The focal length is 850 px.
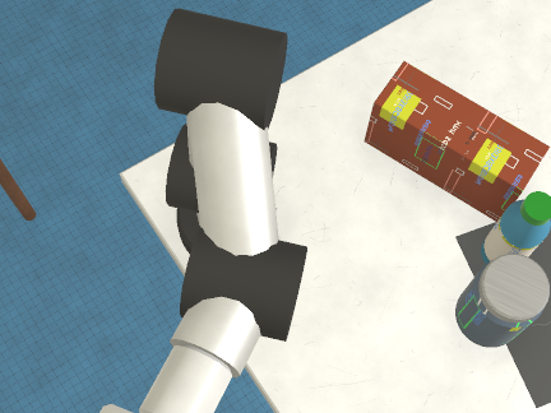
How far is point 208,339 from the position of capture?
0.631 meters

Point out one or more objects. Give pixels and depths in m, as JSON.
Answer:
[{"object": "bottle", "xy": [521, 227], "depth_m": 0.802}, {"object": "jar", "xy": [501, 300], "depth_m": 0.773}]

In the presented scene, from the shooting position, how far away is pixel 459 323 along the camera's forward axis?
2.823 ft

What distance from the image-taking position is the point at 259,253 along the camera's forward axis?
0.655 metres

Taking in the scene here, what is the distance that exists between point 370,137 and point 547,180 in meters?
0.208

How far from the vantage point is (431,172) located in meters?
0.918

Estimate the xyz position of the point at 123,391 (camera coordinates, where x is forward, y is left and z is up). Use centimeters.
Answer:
(177.0, 31.8, -38.7)

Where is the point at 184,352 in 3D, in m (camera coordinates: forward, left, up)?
(0.635, 0.068, -0.109)

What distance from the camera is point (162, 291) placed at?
185.6 centimetres

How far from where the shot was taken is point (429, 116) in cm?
86.8

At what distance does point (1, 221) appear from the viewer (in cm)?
191.3

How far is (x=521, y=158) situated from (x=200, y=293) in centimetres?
38.6

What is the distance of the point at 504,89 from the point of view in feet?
3.237
